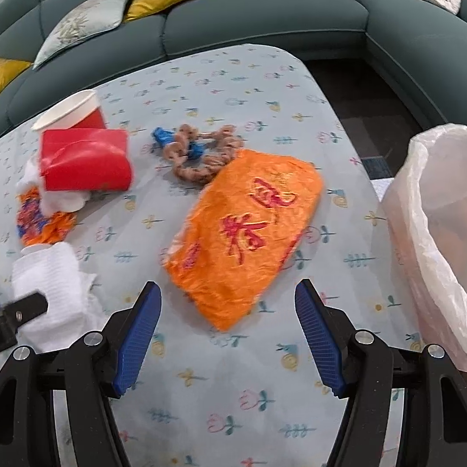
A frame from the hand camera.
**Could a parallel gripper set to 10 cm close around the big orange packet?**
yes

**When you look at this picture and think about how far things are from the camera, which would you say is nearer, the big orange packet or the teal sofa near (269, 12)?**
the big orange packet

